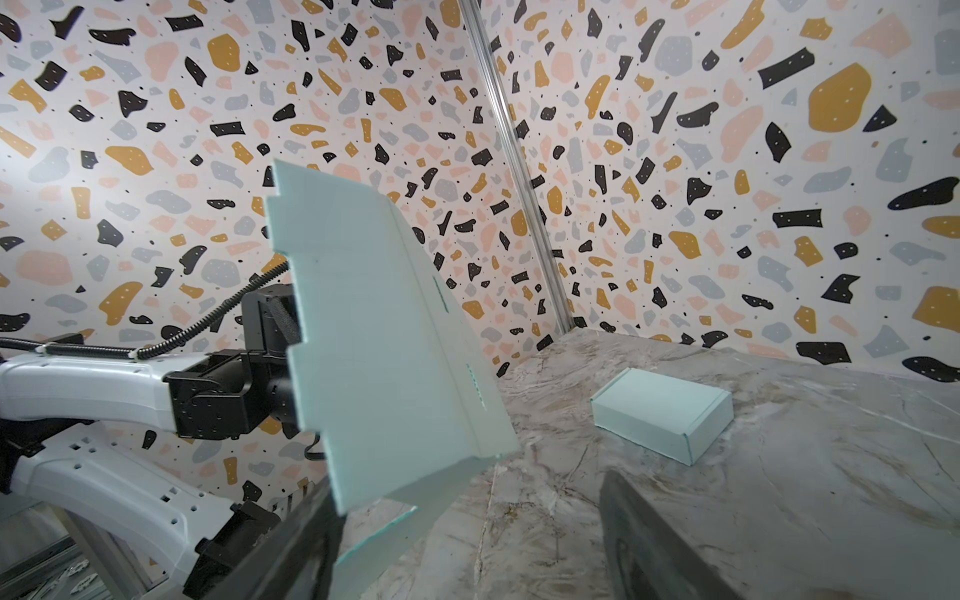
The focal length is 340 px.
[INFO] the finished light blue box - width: 0.110 m
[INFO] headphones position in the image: not in the image
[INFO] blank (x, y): [383, 353]
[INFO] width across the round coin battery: not in this picture
